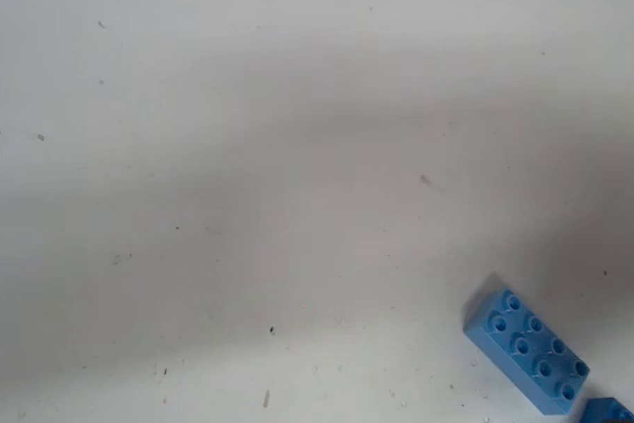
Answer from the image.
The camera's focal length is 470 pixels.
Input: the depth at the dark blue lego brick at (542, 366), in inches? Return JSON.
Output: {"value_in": 10.2}
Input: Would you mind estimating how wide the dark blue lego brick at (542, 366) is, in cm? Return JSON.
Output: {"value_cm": 3.5}
